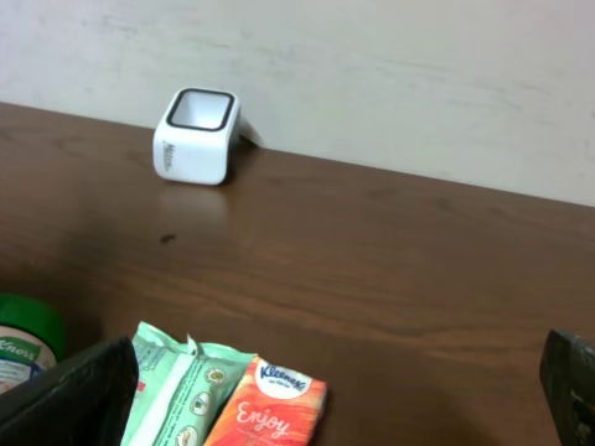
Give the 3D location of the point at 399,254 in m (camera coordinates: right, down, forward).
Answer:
(0.108, 0.033, 0.415)

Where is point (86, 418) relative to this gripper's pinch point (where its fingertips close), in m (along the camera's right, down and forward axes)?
(-0.052, 0.006, -0.008)

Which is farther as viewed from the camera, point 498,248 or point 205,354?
point 498,248

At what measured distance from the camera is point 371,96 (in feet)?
1.781

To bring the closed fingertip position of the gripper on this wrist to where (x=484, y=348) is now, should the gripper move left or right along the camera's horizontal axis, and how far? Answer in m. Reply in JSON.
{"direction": "right", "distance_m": 0.144}

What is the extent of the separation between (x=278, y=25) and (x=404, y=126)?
21.6cm

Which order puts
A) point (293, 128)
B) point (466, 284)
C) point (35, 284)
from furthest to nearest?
point (293, 128) > point (466, 284) > point (35, 284)

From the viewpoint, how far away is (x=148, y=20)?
0.566 m

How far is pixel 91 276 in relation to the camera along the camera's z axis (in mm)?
354

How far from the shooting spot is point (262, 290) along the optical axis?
35.4 centimetres

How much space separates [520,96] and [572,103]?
0.067 meters

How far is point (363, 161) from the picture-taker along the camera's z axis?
23.36 inches

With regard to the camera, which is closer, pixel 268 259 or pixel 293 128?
pixel 268 259

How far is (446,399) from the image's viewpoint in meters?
0.273

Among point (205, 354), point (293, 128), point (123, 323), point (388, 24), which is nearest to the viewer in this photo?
point (205, 354)

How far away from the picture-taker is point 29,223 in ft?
1.347

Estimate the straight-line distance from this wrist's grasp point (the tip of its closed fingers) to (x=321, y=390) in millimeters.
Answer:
160

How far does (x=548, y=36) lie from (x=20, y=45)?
0.734 metres

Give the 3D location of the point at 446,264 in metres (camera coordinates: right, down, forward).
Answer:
(0.156, 0.043, 0.406)

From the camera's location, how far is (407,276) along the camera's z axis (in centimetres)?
38.5

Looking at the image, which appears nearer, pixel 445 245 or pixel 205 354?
pixel 205 354

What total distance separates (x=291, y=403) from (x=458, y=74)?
1.492ft

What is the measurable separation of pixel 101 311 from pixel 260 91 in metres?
0.375

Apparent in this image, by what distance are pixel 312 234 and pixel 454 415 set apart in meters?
0.225

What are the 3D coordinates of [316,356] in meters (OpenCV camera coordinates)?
(0.015, 0.099, 0.299)

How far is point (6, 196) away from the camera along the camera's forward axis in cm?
44.8

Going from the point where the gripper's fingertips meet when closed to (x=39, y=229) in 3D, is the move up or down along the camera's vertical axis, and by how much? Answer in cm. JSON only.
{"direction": "up", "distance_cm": 2.8}
